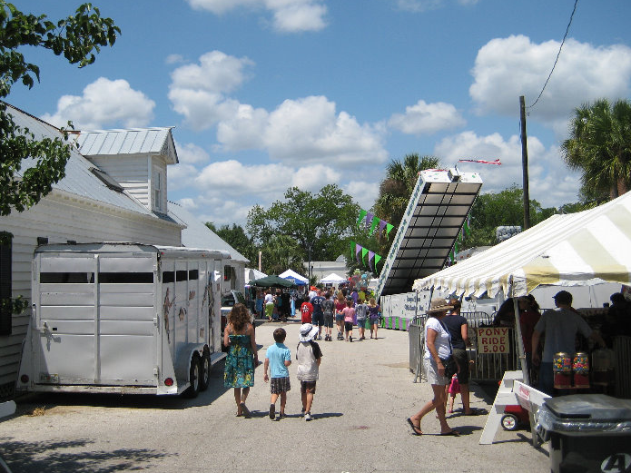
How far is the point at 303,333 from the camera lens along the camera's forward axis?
984cm

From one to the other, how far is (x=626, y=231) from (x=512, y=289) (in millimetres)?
1826

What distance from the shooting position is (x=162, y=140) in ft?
67.7

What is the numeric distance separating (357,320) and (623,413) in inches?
785

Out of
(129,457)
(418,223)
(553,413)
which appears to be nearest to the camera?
(553,413)

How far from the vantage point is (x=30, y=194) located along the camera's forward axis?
6.78 metres

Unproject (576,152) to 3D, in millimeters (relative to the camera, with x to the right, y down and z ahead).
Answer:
(9362, -2989, 23275)

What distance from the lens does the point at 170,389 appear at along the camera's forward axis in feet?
33.6

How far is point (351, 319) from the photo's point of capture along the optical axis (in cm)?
2253

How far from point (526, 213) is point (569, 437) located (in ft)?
60.9

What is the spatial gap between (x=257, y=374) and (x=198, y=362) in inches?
138

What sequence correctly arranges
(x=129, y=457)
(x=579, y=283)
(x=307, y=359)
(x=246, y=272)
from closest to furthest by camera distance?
(x=129, y=457), (x=307, y=359), (x=579, y=283), (x=246, y=272)

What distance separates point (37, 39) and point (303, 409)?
21.0ft

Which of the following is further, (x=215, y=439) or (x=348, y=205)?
(x=348, y=205)

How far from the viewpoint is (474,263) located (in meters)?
11.7

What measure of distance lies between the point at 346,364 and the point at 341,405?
18.0 ft

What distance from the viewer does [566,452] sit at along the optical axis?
16.0ft

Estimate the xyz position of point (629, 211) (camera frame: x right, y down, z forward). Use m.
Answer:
(4.14, -0.32, 8.59)

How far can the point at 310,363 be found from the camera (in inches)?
382

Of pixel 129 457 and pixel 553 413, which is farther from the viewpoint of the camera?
pixel 129 457

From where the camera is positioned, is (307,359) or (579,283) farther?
(579,283)

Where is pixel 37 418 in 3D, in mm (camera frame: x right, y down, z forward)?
(-4215, 2769, 9712)

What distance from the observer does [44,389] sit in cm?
1039
